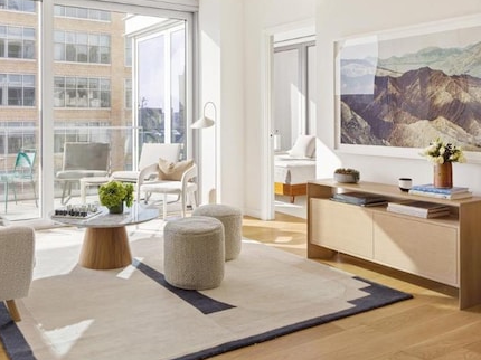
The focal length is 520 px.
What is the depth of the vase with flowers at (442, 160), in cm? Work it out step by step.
Edge pixels: (442, 138), (442, 188)
Physical size ~ 32.6 cm
Apparent size = 188 - 138 = 50 px
Depth = focal length * physical size / apparent size = 520 * 32.6 / 50 = 339.0 cm
